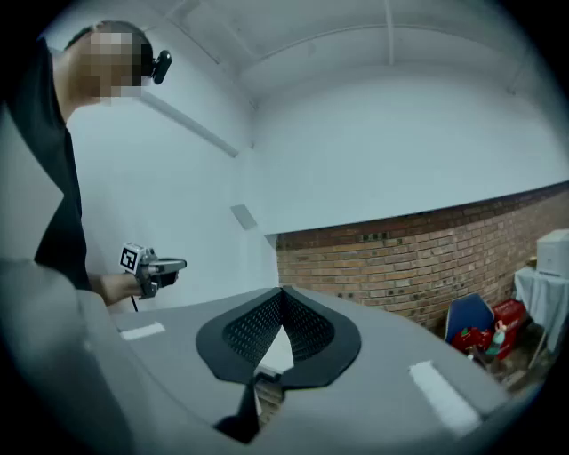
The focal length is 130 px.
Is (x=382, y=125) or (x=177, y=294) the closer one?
(x=177, y=294)

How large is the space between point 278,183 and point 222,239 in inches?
24.05

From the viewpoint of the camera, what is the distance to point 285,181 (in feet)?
3.40

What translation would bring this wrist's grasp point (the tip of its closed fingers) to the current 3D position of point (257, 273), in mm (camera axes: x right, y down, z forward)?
(-204, 322, 888)

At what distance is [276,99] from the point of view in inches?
47.95

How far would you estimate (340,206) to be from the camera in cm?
84.2

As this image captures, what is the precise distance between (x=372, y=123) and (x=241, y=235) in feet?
4.42

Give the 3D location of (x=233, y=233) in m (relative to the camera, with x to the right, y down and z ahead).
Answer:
(-0.391, 0.065, 0.987)

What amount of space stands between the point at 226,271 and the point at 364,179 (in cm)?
112.3

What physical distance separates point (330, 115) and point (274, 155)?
0.60 meters

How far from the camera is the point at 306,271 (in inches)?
41.04

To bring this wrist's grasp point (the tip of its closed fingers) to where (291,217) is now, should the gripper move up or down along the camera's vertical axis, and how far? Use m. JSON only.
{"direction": "up", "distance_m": 0.108}

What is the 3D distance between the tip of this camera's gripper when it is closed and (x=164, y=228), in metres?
0.81

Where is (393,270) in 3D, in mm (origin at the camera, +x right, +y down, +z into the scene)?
(758, 320, 763)

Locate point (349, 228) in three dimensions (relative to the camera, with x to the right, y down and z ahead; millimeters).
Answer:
(481, 30, 938)

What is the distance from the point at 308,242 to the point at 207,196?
2.700 ft

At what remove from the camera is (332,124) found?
91.3 cm

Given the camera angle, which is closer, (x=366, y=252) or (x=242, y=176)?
(x=366, y=252)

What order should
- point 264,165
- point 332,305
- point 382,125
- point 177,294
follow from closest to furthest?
point 332,305
point 177,294
point 382,125
point 264,165

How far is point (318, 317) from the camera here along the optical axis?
69 mm

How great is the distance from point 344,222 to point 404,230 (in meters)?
0.46

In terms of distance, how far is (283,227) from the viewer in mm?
1007

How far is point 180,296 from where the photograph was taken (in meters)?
0.59

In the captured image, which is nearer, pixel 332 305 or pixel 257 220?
pixel 332 305

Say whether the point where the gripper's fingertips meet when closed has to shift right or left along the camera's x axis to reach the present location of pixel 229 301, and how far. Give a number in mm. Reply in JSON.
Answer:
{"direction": "left", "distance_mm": 31}

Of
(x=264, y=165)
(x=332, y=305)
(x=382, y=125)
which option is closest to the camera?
(x=332, y=305)

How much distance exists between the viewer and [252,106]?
4.343ft
